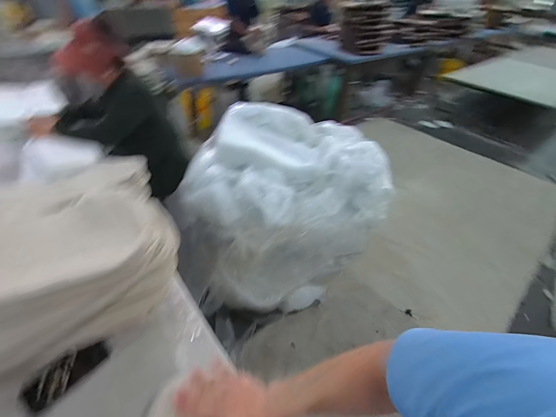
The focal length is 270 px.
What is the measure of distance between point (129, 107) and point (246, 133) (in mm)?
604

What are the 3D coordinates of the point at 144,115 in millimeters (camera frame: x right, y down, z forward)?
(-705, -491, 1440)

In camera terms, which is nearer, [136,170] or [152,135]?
[136,170]

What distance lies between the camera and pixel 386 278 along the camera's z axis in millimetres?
1567

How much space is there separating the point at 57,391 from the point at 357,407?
0.63 meters

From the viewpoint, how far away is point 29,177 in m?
1.14

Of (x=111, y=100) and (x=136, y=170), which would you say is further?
(x=111, y=100)

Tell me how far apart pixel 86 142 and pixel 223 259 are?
0.85 m

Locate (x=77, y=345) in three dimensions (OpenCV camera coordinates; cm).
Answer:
(-47.9, 32.8, 65.2)

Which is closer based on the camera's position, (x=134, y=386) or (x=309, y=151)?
(x=134, y=386)

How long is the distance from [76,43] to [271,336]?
163.7cm

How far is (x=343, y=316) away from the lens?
1.47m

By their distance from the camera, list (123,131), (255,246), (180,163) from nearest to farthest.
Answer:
(255,246), (123,131), (180,163)

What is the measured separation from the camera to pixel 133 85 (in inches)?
53.49

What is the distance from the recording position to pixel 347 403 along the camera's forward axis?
0.42 meters

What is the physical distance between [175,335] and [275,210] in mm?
703

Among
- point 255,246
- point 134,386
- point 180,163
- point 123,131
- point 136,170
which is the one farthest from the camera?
point 180,163

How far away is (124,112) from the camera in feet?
4.58

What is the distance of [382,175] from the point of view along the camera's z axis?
1389 millimetres

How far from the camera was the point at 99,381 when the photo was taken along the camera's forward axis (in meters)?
0.61

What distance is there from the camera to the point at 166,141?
153.9cm

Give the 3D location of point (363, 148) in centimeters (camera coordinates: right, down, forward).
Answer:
(45.0, -31.4, 143.2)

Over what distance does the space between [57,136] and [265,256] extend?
3.641ft
